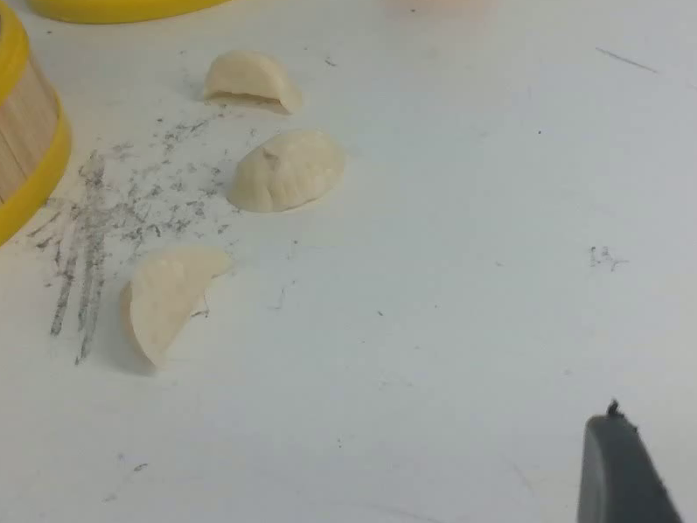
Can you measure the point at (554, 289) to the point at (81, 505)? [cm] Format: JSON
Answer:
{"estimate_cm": 18.4}
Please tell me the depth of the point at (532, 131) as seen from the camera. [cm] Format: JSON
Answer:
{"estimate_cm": 38.0}
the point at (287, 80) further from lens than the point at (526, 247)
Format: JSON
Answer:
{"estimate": true}
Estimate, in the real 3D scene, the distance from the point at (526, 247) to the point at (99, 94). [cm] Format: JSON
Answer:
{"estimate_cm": 28.2}
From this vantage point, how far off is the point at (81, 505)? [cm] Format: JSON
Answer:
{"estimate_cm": 26.5}
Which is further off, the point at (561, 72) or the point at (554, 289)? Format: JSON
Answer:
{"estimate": "point at (561, 72)"}
